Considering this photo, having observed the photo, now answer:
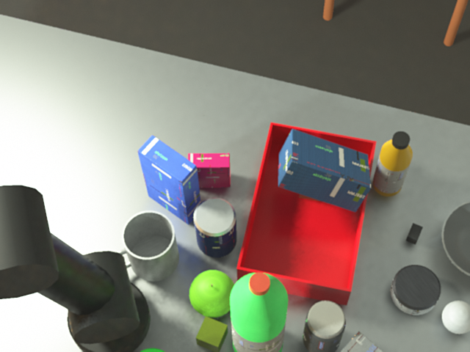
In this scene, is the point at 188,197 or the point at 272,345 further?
the point at 188,197

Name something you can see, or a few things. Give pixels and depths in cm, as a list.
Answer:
- block [211, 334]: 150.1 cm
- box [170, 179]: 150.5 cm

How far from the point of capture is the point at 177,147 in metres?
1.714

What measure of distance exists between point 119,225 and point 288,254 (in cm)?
32.0

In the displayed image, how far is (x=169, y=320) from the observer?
1.556 m

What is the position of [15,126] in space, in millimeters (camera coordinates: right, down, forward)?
(-435, -98, 1741)

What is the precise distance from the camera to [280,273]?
62.60 inches

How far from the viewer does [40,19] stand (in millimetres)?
2762

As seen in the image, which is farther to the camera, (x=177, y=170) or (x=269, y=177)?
(x=269, y=177)

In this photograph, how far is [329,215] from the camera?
1.640 meters

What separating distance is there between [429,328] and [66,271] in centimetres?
66.6

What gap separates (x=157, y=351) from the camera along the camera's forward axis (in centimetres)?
142.2

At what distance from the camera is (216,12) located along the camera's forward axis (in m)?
2.763

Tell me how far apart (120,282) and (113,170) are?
1.094ft

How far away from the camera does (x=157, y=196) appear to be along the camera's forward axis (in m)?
1.627

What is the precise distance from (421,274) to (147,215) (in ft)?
1.628

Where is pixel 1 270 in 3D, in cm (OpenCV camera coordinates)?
(-29.4, 12.0, 110.7)
